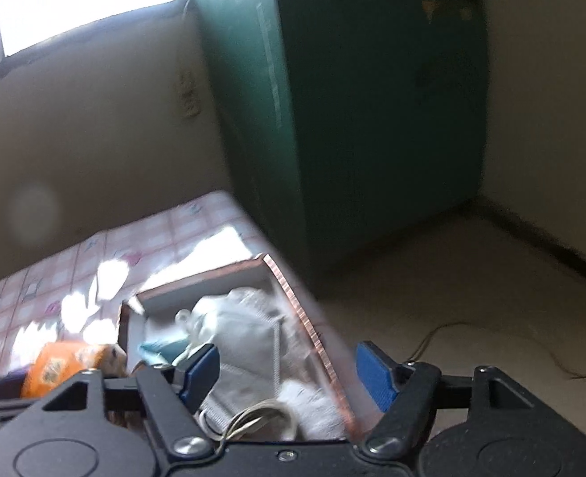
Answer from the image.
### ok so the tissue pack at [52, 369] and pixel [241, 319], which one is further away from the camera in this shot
Pixel [241, 319]

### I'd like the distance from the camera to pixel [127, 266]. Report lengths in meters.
0.473 m

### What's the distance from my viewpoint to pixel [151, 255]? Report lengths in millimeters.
488 mm

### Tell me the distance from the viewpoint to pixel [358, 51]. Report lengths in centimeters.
65.8 cm

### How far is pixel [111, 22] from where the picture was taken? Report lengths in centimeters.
81.2 cm

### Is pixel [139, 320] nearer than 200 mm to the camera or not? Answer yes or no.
No

